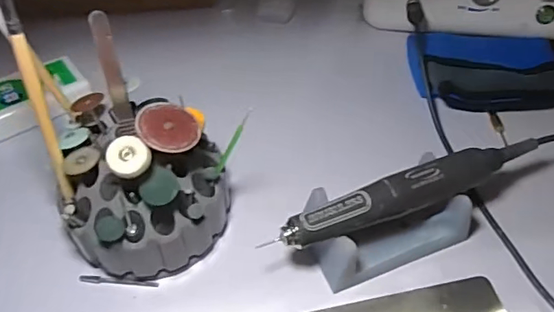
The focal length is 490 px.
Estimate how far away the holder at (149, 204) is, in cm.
30.1
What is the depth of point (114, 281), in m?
0.31
